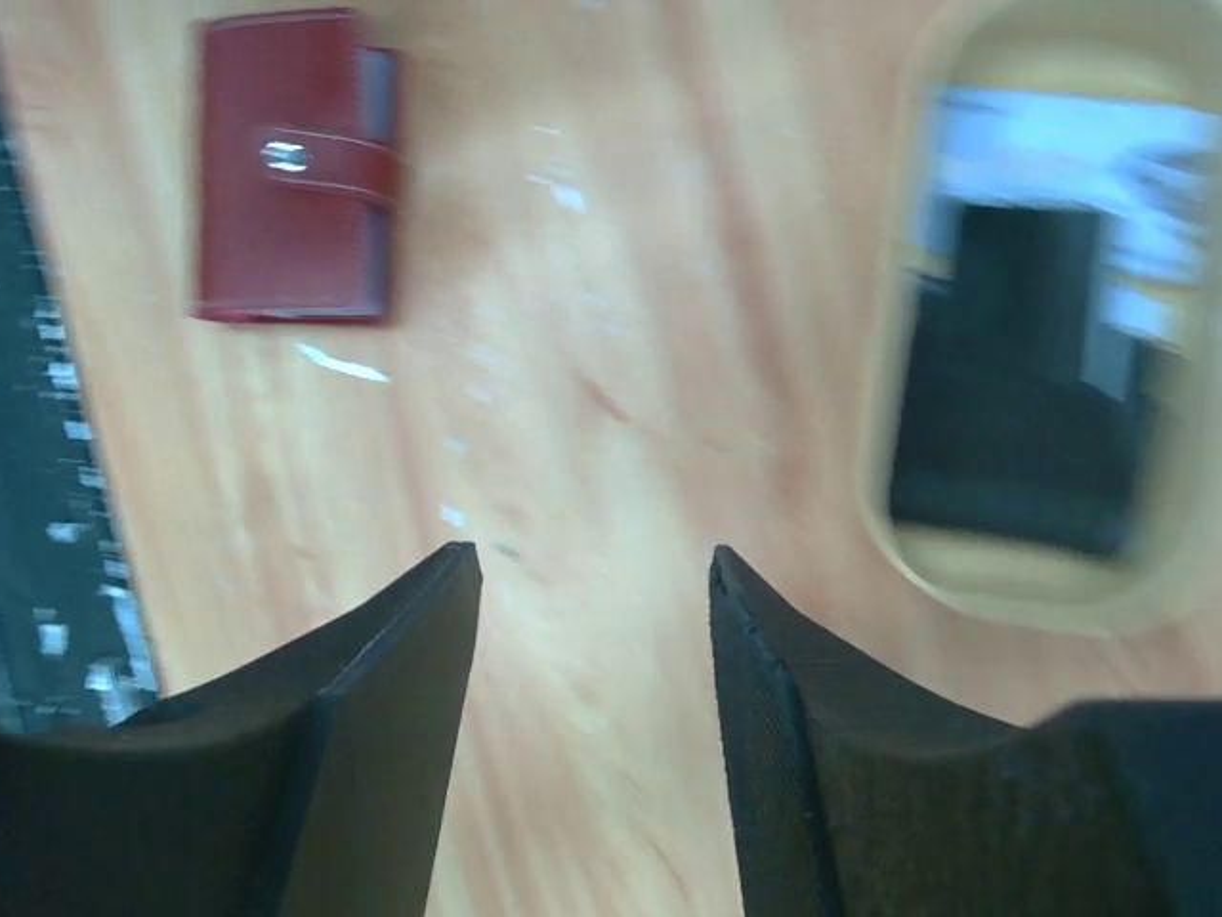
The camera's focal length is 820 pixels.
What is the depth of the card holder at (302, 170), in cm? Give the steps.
Real span ≈ 7.2 cm
Opposite edges: (198, 164), (402, 168)
Apparent span = √((402 − 198)² + (168 − 164)²) = 204 px
Depth = focal length × real span ÷ apparent span = 820 × 7.2 ÷ 204 = 28.9 cm
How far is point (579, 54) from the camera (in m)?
0.300
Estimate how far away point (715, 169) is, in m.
0.295
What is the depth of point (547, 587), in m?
0.309
